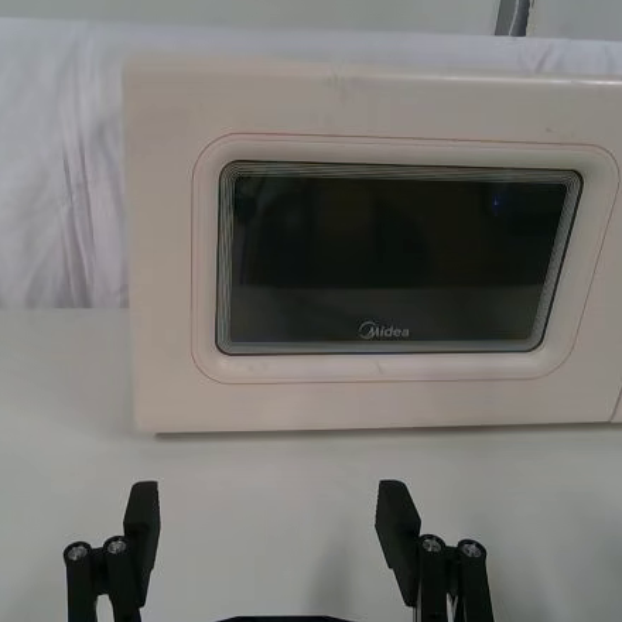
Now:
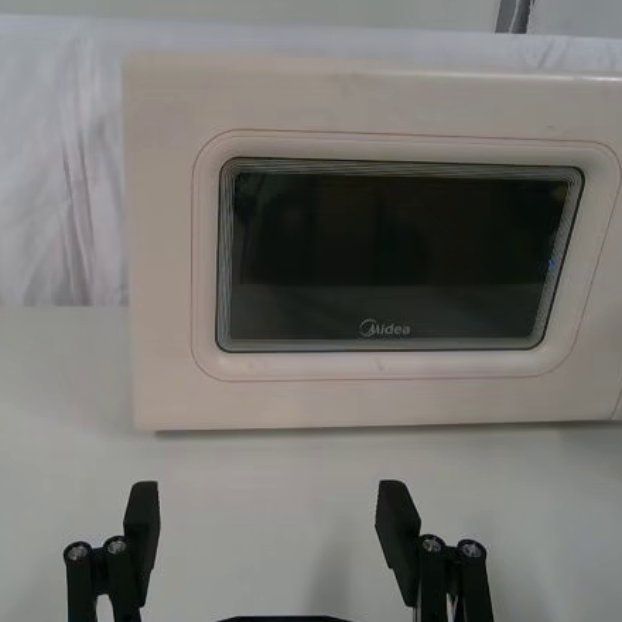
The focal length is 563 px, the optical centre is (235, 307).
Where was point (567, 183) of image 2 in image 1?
[566, 186]
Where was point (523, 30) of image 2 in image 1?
[522, 33]
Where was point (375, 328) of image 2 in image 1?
[374, 331]
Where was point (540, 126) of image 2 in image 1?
[539, 129]
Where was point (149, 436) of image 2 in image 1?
[149, 438]
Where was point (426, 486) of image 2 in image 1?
[426, 488]
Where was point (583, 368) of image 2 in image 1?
[582, 370]
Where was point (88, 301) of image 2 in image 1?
[88, 304]
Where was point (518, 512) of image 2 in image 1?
[517, 514]
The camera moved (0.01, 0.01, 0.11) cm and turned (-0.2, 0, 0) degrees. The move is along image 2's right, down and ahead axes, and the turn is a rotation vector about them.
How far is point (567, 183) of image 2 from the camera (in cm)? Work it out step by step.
Match in image 1: (566, 186)
Lens distortion: small
Without the rotation = (566, 186) rotated by (0.2, 0, 0) degrees = (566, 184)
Shift in x = 566 - 567 = -1 px, too small to triangulate
Depth by eye ≈ 34.5 cm
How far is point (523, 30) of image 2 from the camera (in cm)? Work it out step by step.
Match in image 1: (522, 33)
Lens distortion: small
Without the rotation = (522, 33) rotated by (0.2, 0, 0) degrees = (522, 31)
Shift in x = 522 - 523 = -1 px, too small to triangulate
Depth by eye ≈ 85.7 cm
